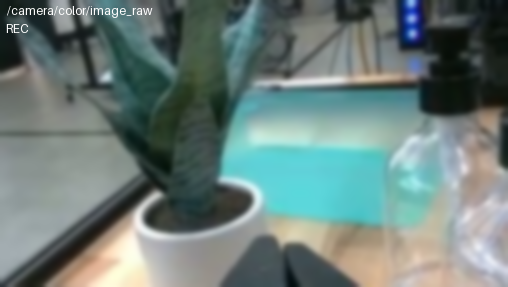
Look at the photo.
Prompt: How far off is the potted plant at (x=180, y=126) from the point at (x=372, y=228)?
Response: 8.2 in

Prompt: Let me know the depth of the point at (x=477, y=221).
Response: 9.8 in

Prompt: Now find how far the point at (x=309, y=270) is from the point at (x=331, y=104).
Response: 17.5 in

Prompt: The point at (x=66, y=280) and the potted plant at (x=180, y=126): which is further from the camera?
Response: the point at (x=66, y=280)

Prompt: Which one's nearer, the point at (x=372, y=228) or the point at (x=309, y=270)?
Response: the point at (x=309, y=270)

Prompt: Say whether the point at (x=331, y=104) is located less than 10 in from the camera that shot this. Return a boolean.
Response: false

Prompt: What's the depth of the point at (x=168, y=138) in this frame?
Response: 15.1 in

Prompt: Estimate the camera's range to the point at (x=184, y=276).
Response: 15.4 in

